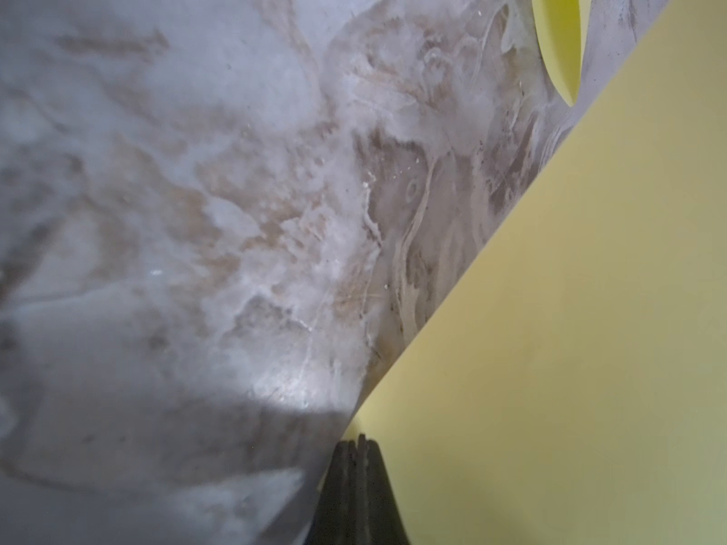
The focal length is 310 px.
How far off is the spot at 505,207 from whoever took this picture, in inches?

about 6.0 inches

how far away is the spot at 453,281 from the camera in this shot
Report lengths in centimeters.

about 12.8 centimeters

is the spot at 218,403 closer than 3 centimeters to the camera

no

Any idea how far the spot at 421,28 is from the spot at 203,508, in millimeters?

about 152 millimeters

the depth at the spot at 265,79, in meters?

about 0.077 meters

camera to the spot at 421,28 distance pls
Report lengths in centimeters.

about 11.2 centimeters

